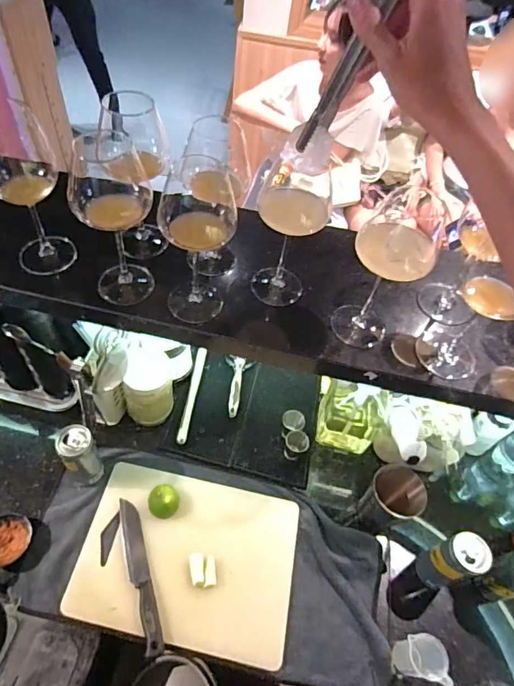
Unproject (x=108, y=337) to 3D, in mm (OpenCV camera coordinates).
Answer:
(-260, -9, 746)

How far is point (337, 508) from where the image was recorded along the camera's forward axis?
1016 millimetres

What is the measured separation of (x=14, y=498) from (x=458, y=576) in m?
0.713

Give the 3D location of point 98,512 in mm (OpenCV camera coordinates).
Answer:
(-269, 287, 727)

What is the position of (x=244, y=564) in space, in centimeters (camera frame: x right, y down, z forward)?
(-2.1, 35.6, 70.7)

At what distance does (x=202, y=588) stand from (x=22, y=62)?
2167 millimetres

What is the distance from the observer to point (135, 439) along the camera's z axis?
0.817 metres

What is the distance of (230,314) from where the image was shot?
73.4cm

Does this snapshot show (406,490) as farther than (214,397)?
No

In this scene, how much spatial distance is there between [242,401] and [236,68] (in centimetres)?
159.6

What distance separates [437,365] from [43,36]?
7.265ft

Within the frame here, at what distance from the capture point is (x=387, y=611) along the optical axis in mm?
708

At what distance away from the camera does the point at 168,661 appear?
1.022 m

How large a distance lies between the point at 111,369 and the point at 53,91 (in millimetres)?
1963

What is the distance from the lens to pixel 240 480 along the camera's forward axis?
0.799 meters

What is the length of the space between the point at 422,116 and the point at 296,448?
56.9 centimetres

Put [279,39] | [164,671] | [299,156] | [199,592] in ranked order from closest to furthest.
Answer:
1. [299,156]
2. [199,592]
3. [164,671]
4. [279,39]

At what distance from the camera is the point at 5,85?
1815mm

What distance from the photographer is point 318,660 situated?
25.40 inches

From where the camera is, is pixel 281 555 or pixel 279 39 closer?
pixel 281 555

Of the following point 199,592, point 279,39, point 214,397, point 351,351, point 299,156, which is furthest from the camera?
point 279,39

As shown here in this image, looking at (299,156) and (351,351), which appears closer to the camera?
(299,156)

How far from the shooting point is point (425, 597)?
2.361 feet
